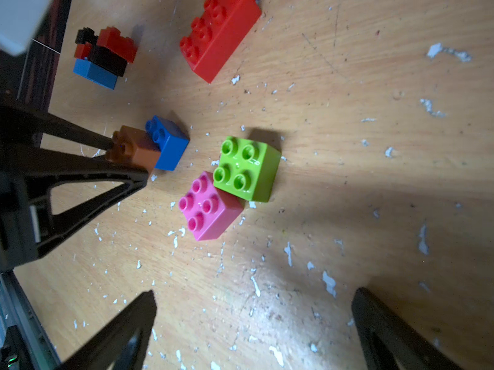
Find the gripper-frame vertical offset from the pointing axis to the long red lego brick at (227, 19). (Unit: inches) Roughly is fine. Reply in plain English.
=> A correction of 5 in up.
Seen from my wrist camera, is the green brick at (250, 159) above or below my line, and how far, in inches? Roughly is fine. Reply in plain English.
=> It's 2 in up.
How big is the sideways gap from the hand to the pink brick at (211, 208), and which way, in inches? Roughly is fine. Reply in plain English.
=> It's 1 in to the left.
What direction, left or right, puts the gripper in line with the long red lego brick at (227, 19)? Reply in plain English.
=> Left, no doubt.
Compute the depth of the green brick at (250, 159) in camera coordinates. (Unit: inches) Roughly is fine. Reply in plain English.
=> Approximately 4 in.
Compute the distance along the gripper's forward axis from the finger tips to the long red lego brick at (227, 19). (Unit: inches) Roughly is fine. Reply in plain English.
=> About 5 in.
